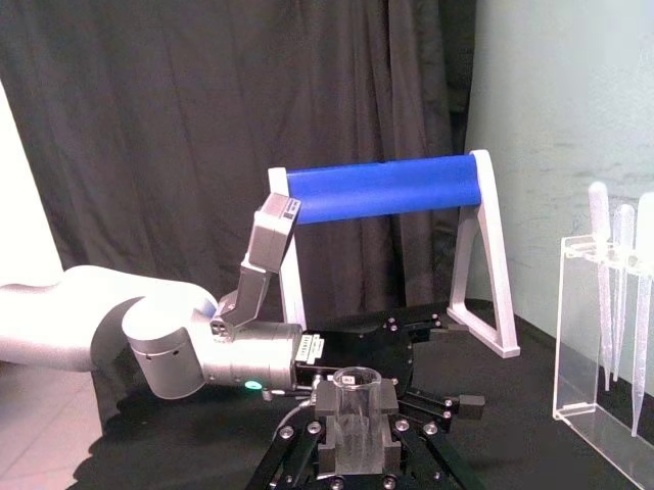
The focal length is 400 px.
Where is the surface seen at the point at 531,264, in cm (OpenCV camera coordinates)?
(53.2, 3.6, 106.1)

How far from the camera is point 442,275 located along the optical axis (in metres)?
0.880

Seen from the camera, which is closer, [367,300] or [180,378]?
[180,378]

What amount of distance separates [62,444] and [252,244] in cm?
187.7

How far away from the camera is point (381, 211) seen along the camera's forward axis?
52.2 centimetres

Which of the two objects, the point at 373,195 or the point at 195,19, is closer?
the point at 373,195

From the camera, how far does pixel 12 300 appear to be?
0.363m

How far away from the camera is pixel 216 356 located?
332mm

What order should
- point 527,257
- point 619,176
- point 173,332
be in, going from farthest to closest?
point 527,257 > point 619,176 > point 173,332

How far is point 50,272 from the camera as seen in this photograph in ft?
4.200

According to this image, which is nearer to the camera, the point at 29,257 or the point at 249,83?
the point at 249,83

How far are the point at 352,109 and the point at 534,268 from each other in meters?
0.634

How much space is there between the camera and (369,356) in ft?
1.089

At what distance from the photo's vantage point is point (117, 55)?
1.138 m

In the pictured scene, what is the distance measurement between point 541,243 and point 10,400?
2474 millimetres

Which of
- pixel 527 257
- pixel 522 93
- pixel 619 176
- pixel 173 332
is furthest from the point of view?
pixel 527 257

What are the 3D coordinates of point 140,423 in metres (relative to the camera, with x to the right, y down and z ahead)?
(-0.225, 0.203, 0.472)

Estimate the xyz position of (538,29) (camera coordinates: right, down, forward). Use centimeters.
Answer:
(47.2, -50.9, 90.9)

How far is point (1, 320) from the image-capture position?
35.4 centimetres

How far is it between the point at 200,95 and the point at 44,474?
147.9 cm

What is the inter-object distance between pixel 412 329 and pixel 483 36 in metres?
1.070

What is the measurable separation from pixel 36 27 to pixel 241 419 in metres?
1.310

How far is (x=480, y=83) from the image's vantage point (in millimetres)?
1164
